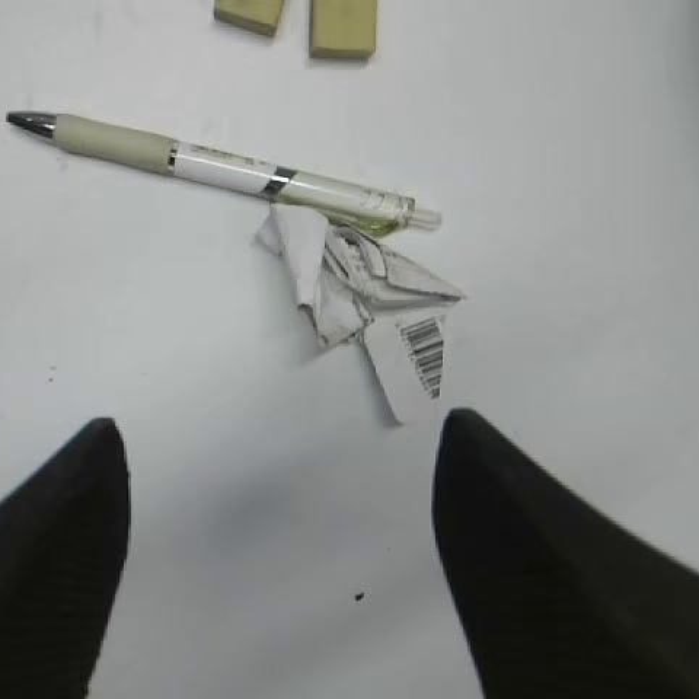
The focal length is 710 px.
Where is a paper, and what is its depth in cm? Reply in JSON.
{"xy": [363, 291], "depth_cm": 24.4}
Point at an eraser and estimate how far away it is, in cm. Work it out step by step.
Position in the image: (342, 32)
Edge pixels: (310, 29), (376, 29)
Size in pixels = 376 - 310 = 66 px
Real size ~ 2.1 cm
Distance = focal length * real size / size in pixels = 710 * 2.1 / 66 = 22.6 cm
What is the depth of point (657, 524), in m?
0.27
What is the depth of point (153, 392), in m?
0.25
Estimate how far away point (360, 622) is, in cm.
26.5
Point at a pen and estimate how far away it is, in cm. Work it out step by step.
Position in the image: (379, 211)
Edge pixels: (7, 120), (436, 227)
Size in pixels = sqrt((436 - 7)**2 + (227 - 120)**2) = 442 px
Real size ~ 14.8 cm
Distance = focal length * real size / size in pixels = 710 * 14.8 / 442 = 23.8 cm
